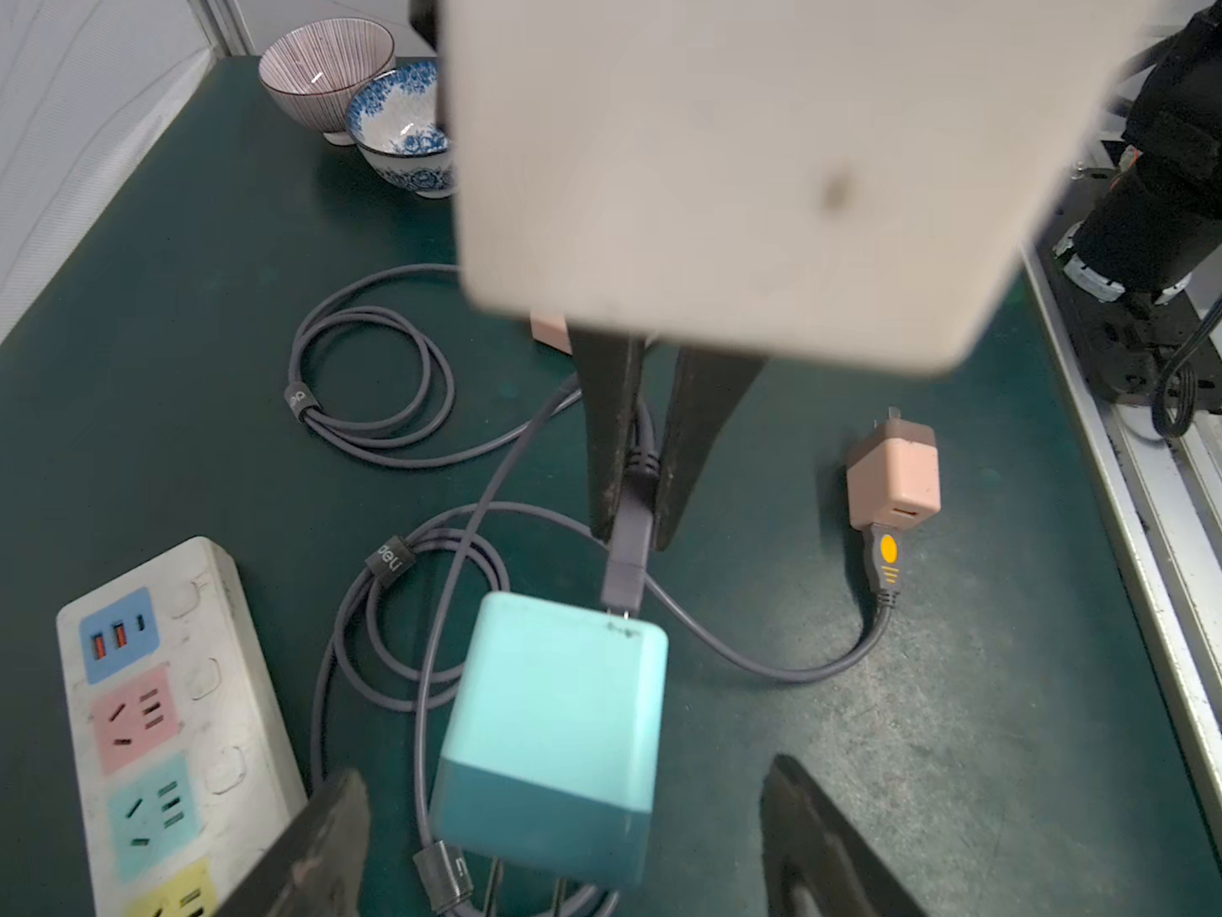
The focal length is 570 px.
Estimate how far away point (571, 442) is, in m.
0.346
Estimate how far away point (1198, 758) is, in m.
0.249
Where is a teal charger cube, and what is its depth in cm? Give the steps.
Position in the image: (549, 753)
Edges: (450, 717), (656, 761)
Size in the image = √((656 − 450)² + (761 − 717)²) = 211 px
True size ≈ 3.9 cm
Distance from the camera = focal length × true size / size in the image = 570 × 3.9 / 211 = 10.5 cm
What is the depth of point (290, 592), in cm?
31.3
